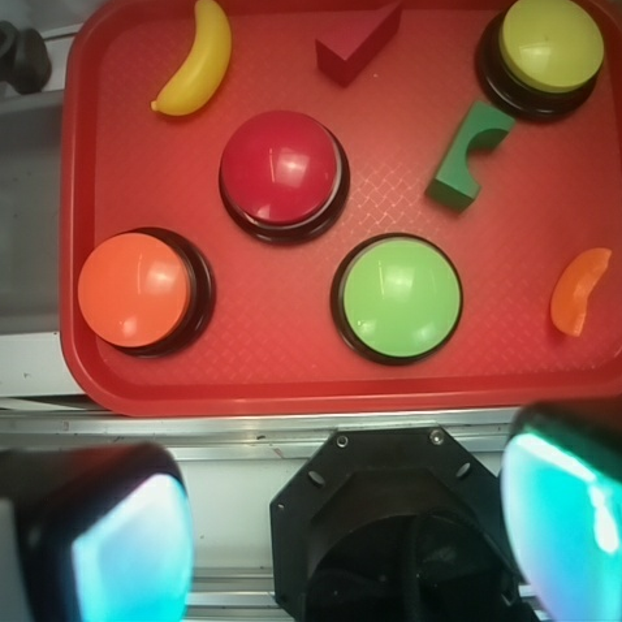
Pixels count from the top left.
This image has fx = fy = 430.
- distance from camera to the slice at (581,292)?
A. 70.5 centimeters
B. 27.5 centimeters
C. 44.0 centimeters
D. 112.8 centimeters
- B.
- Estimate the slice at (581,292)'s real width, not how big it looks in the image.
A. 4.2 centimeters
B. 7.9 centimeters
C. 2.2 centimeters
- C.
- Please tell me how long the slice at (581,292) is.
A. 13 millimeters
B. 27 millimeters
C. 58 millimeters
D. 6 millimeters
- C.
